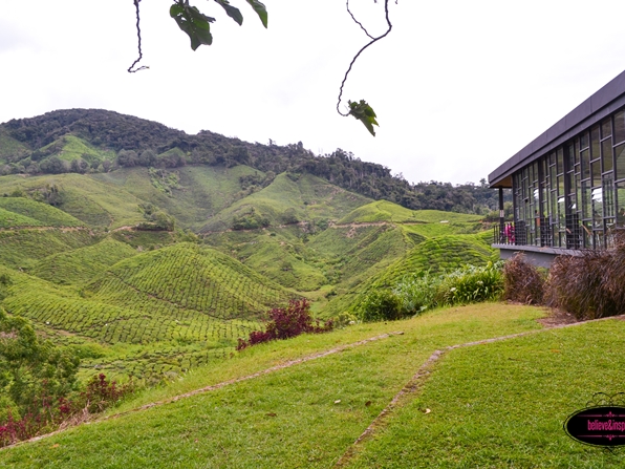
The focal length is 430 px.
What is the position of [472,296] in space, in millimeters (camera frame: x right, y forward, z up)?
(3847, 10219, -1489)

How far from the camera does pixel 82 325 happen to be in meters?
30.0

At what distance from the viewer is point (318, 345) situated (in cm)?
733

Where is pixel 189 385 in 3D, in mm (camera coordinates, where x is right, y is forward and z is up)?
(-1802, 6264, -2211)

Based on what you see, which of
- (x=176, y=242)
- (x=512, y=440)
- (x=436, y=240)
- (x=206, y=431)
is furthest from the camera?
(x=176, y=242)

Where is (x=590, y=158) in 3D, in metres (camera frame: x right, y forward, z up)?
(6.54, 9.95, 1.77)

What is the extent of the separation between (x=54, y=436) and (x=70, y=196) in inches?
2688

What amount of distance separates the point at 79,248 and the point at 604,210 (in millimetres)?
52366

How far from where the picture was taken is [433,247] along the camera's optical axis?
66.9 feet

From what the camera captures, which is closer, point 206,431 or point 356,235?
point 206,431

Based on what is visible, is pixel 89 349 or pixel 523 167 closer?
pixel 523 167

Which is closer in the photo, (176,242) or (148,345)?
(148,345)

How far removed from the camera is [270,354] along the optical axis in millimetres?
7277

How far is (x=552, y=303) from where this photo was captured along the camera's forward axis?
25.1 feet

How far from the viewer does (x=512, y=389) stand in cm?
350

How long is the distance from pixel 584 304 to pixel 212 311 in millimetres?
34062

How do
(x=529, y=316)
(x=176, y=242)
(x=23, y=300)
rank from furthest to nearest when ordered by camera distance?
(x=176, y=242) > (x=23, y=300) > (x=529, y=316)

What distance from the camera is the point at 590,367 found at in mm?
3743

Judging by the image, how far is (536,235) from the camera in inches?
555

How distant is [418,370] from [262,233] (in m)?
56.8

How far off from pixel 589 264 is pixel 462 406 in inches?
172

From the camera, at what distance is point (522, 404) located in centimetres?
318

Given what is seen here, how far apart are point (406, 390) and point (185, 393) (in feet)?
10.2
